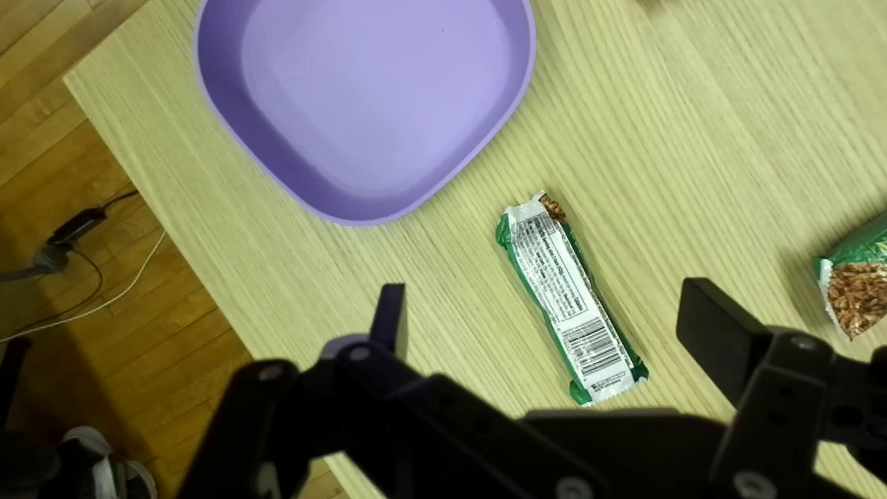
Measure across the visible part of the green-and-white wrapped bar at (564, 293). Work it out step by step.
True size ≈ 13.2 cm
Edge pixels: (520, 204), (615, 395)
Size in pixels = √((615 - 520)² + (395 - 204)²) = 213 px
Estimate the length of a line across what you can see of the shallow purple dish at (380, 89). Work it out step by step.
True size ≈ 18.1 cm
Edge pixels: (216, 113), (512, 113)
Size in pixels = 512 - 216 = 296 px
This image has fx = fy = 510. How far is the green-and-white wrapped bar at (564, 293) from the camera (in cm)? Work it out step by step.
Distance from the camera = focal length · true size / size in pixels = 510 · 13.2 / 213 = 31.6 cm
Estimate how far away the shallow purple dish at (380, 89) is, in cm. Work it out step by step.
Distance from the camera = focal length · true size / size in pixels = 510 · 18.1 / 296 = 31.2 cm
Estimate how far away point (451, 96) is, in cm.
31.7
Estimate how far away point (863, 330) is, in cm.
29.2
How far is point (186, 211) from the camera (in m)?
0.358
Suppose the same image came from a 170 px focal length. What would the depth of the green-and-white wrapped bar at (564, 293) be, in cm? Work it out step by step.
Distance from the camera = focal length · true size / size in pixels = 170 · 13.2 / 213 = 10.5 cm
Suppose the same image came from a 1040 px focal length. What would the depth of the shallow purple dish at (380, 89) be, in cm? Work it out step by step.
Distance from the camera = focal length · true size / size in pixels = 1040 · 18.1 / 296 = 63.6 cm
